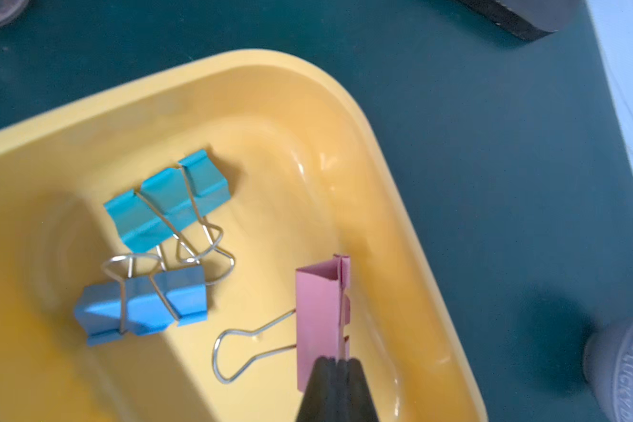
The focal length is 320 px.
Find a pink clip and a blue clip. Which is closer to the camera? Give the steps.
Pink clip: pixel (328, 318), depth ~ 10.6 cm
Blue clip: pixel (144, 231), depth ~ 14.8 cm
Compare the depths: 10.6 < 14.8
Closer to the camera: pink clip
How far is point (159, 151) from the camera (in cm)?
15.9
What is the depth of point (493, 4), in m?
0.266
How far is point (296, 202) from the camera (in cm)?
19.9
